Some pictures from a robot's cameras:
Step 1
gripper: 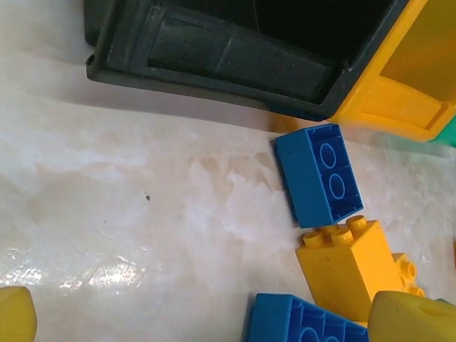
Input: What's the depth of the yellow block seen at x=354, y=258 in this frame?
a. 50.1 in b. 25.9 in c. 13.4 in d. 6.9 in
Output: d. 6.9 in
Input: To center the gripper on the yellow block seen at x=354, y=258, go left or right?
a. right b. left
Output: a. right
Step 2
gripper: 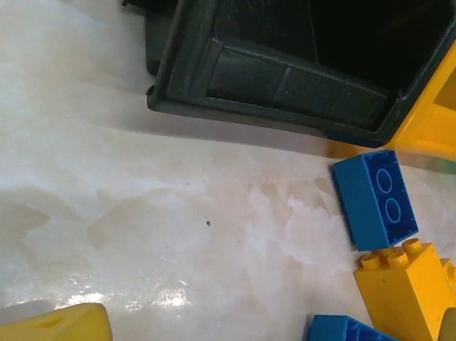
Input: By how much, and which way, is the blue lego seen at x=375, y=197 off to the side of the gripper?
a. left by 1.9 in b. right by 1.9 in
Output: b. right by 1.9 in
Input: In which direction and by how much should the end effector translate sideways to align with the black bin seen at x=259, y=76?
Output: Left by 0.2 in
